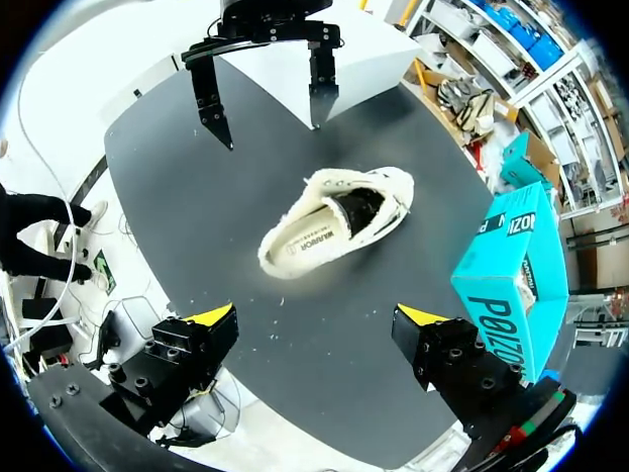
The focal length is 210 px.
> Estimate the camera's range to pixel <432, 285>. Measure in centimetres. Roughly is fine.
34
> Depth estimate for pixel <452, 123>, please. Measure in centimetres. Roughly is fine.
129
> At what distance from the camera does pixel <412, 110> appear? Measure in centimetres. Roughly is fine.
40
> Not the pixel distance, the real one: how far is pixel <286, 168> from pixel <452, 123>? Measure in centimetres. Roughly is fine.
171
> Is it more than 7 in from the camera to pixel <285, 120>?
Yes
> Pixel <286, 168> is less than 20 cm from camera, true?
No
